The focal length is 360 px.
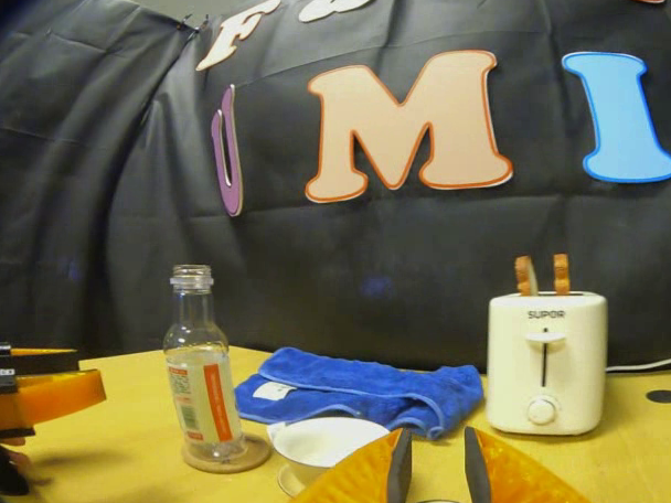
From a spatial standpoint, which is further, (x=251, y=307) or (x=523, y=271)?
(x=251, y=307)

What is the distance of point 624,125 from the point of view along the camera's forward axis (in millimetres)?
390

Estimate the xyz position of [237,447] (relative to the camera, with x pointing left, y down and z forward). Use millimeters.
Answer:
(112, 208, 288)

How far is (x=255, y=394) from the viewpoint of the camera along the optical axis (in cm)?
45.7

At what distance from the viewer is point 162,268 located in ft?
3.15

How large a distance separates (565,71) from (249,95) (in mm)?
719

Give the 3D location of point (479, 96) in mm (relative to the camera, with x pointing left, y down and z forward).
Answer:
(-229, -318, 523)

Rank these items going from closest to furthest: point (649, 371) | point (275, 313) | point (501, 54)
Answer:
1. point (649, 371)
2. point (501, 54)
3. point (275, 313)

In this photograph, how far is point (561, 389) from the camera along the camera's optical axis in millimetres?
259

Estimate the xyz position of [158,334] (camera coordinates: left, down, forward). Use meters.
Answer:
(0.559, 0.259, 0.947)

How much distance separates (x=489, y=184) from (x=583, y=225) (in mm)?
171

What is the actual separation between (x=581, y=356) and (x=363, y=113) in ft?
1.93

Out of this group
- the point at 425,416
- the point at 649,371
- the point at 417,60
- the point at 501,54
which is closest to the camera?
the point at 425,416

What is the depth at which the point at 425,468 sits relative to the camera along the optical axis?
26.1 centimetres

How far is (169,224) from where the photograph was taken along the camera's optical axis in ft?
3.17

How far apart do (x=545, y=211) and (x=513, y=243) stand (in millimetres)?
80

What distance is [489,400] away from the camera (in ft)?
1.07

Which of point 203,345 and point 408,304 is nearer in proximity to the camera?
point 203,345

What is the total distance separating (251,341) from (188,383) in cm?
55.0

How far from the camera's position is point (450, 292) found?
555 millimetres

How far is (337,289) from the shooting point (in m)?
0.67

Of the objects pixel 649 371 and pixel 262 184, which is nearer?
pixel 649 371

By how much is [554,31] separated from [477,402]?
0.76 metres
